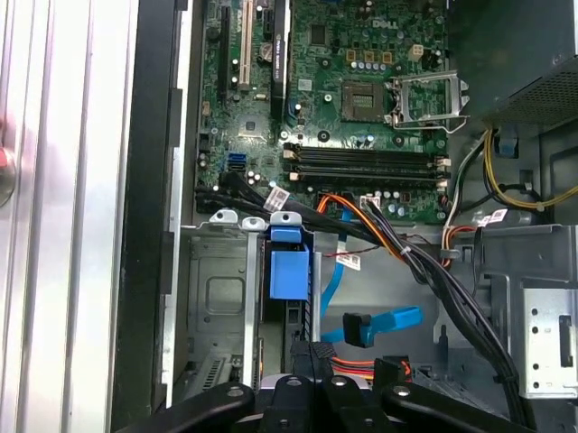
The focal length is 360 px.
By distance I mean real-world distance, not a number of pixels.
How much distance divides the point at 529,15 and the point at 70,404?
0.504 m

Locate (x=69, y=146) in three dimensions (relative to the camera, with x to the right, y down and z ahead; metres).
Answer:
(-0.214, -0.073, 0.351)

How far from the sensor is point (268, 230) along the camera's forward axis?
0.202 meters

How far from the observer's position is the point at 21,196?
0.343 m

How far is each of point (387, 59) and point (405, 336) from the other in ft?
0.907

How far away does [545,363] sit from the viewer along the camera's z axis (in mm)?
198

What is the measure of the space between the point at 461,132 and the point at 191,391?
1.111ft

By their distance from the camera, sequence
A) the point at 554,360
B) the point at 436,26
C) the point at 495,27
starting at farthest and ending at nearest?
the point at 436,26 > the point at 495,27 > the point at 554,360

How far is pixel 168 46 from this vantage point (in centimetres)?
18.5

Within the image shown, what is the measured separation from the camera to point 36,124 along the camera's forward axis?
350 mm

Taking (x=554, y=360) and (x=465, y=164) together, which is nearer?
(x=554, y=360)

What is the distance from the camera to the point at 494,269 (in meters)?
0.278

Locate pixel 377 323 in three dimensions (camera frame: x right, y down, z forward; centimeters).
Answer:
(4.2, 4.7, 16.4)

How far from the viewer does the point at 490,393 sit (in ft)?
0.929

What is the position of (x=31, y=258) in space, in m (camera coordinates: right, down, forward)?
(-0.245, 0.036, 0.339)

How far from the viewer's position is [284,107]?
1.073 ft

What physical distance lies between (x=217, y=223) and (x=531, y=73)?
24.7cm

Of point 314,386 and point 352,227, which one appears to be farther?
point 352,227

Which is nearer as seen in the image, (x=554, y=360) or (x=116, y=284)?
(x=554, y=360)

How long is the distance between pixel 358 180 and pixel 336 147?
4.4 centimetres

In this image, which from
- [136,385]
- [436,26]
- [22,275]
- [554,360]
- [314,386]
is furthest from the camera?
[436,26]

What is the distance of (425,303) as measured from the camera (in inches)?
14.15

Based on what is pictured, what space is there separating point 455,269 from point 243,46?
28.4 cm
